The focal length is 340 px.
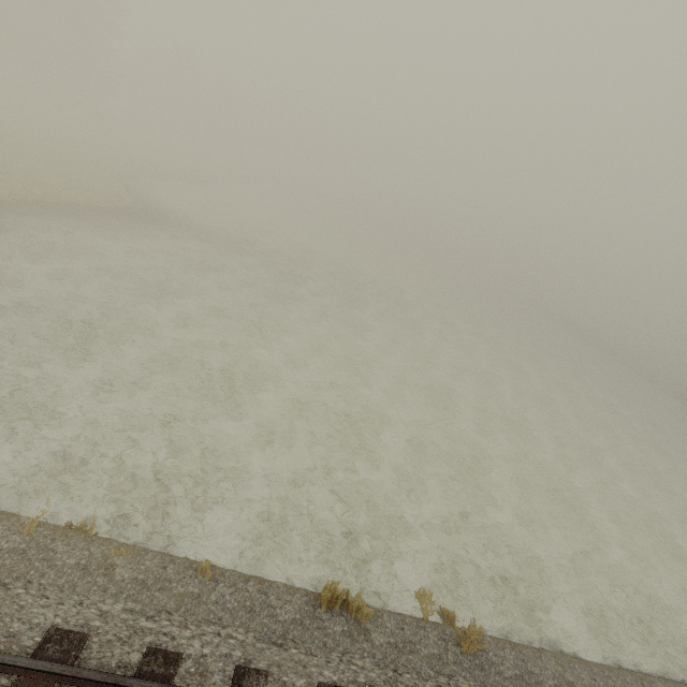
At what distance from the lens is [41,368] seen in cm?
1029

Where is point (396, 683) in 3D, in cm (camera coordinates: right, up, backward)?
(96, -616, -623)

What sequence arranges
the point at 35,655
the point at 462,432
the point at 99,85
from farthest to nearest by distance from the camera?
the point at 99,85 → the point at 462,432 → the point at 35,655

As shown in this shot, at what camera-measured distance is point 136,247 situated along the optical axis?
19.7 meters

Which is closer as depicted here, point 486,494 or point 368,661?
point 368,661

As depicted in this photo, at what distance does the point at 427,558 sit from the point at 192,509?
6.91m

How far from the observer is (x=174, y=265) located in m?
19.7

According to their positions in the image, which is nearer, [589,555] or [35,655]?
[35,655]

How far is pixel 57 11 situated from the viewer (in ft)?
102

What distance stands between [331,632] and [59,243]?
1971 centimetres

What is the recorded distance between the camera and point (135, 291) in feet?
52.1

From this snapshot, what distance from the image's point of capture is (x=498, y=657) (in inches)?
295

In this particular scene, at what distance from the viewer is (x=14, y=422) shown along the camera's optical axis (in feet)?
28.4

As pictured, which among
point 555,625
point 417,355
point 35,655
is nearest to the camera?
point 35,655

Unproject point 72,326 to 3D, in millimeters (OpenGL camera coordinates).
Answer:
(-9678, 594, -12266)

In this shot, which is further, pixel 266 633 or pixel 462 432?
pixel 462 432

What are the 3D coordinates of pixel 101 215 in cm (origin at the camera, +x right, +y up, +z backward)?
(-1506, 798, -2138)

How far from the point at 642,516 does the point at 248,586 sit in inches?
809

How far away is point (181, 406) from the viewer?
449 inches
